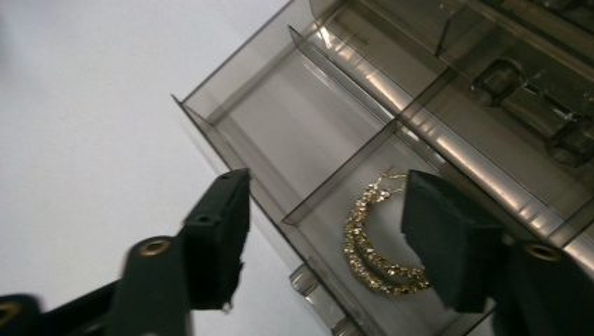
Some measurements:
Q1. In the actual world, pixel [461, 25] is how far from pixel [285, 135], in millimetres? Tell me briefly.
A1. ~90 mm

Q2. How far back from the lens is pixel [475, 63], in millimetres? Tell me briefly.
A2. The camera is 95 mm from pixel [475, 63].

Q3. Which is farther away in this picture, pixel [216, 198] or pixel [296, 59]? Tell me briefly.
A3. Pixel [296, 59].

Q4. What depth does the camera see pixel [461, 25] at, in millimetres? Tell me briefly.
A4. 90 mm or so.

